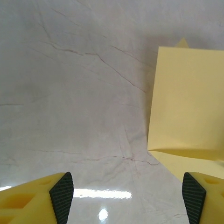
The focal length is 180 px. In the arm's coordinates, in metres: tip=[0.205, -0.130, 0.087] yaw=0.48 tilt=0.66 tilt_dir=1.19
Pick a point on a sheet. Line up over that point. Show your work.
Sheet: pixel (198, 103)
Where the gripper would land: (83, 151)
Gap right in the picture ≈ 0.107 m
Gap up in the picture ≈ 0.040 m
Picture right, in the arm's axes = (cos(yaw), sin(yaw)) = (cos(0.48), sin(0.48)) = (0.887, 0.462)
Picture up, in the arm's axes = (-sin(yaw), cos(yaw)) = (-0.462, 0.887)
Move = gap right × picture right + gap up × picture up = 0.107 × (0.887, 0.462) + 0.040 × (-0.462, 0.887) = (0.076, 0.085) m
Target = tip + move = (0.205, -0.130) + (0.076, 0.085) = (0.281, -0.045) m
Length of the move = √(0.076² + 0.085²) = 0.114 m
Lined up before moving (within 0.02 m)? 0.114 ≥ 0.02, so no
